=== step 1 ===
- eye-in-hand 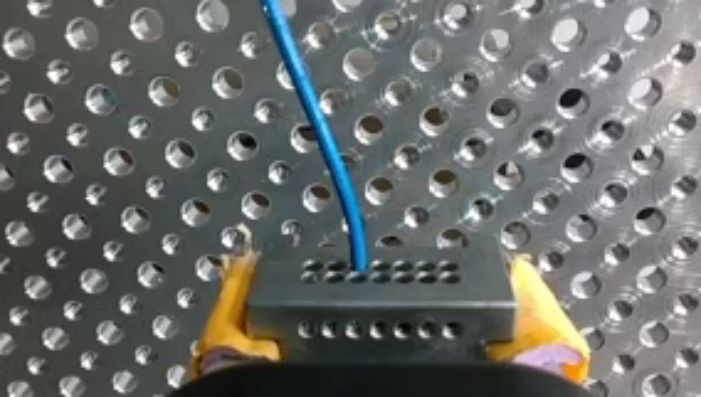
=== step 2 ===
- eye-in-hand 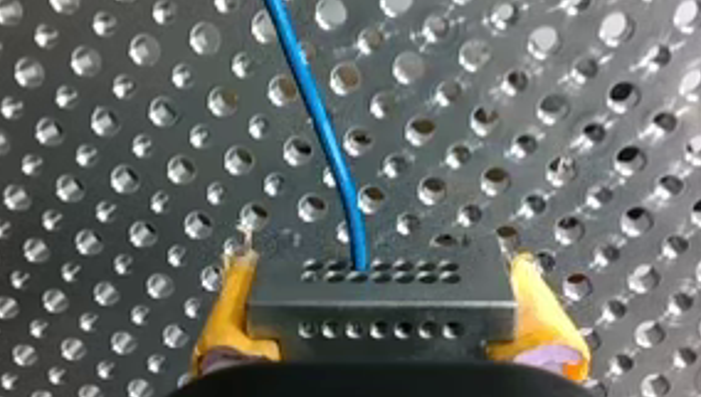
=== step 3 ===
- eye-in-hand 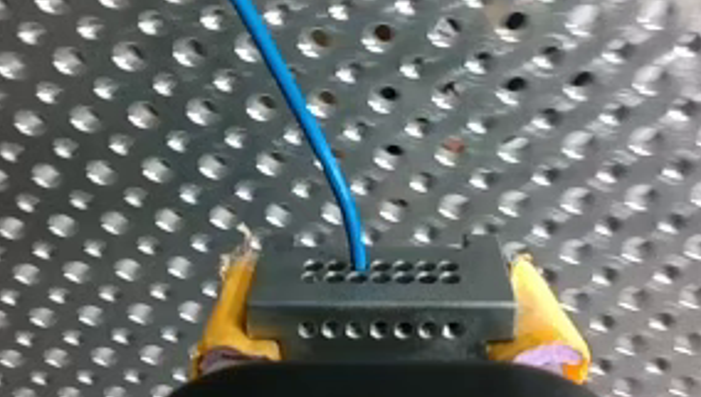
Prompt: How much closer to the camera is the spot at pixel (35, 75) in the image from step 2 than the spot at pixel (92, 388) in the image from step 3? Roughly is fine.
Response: 0.07 metres

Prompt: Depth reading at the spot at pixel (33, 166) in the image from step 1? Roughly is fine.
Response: 0.24 metres

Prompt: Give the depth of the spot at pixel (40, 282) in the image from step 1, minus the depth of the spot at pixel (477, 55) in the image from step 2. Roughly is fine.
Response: 0.04 metres

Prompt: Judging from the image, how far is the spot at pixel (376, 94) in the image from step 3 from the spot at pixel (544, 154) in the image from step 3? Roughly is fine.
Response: 0.06 metres

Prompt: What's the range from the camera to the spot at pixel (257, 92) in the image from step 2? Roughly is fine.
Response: 0.23 metres

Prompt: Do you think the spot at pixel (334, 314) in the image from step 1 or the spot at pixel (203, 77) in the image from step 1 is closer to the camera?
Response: The spot at pixel (334, 314) in the image from step 1

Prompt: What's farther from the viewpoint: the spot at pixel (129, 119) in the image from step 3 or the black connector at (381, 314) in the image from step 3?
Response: The spot at pixel (129, 119) in the image from step 3

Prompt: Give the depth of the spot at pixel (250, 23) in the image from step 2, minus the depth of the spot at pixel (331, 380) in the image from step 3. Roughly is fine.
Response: 0.14 metres

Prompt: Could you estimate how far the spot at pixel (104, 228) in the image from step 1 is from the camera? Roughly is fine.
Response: 0.25 metres

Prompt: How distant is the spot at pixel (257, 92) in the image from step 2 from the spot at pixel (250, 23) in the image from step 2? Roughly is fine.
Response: 0.02 metres

